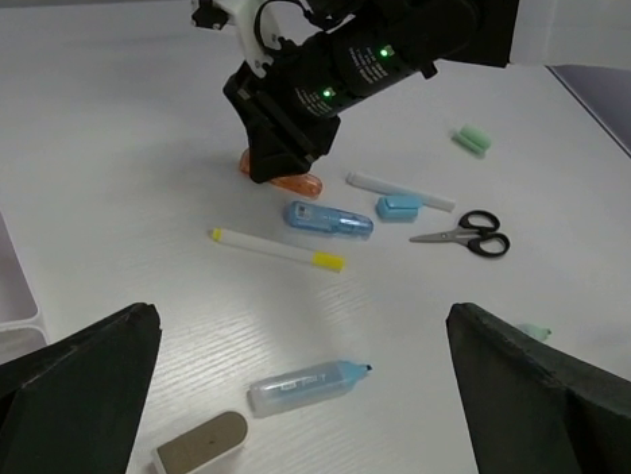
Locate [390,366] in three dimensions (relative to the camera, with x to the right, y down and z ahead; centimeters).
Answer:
(6.4, 11.1, 44.7)

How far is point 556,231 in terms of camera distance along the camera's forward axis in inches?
23.96

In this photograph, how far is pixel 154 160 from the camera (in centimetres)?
49.7

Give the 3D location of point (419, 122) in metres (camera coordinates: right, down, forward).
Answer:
(0.128, -0.139, 0.647)

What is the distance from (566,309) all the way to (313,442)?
1.035ft

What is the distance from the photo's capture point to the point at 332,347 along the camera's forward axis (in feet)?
1.450

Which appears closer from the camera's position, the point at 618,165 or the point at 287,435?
the point at 287,435

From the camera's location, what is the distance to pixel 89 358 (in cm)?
10.7

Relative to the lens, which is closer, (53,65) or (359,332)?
(359,332)

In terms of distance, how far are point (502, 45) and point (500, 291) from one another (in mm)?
280

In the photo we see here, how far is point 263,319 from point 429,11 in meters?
0.261

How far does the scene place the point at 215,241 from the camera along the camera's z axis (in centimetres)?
46.6

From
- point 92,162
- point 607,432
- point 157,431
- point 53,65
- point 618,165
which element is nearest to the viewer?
point 607,432

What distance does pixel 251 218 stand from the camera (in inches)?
19.41

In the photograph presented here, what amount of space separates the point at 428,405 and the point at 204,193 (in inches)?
10.77

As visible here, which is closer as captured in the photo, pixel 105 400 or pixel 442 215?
pixel 105 400

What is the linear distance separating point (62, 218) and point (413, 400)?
0.328 meters

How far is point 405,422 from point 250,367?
134 millimetres

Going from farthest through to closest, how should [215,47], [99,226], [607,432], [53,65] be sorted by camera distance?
[215,47] → [53,65] → [99,226] → [607,432]

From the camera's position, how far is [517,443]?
97 mm

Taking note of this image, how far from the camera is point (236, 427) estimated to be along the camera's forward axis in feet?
1.129

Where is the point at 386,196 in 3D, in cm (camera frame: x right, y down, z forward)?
(7.5, -4.2, 56.0)

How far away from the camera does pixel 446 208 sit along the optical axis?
0.574 m
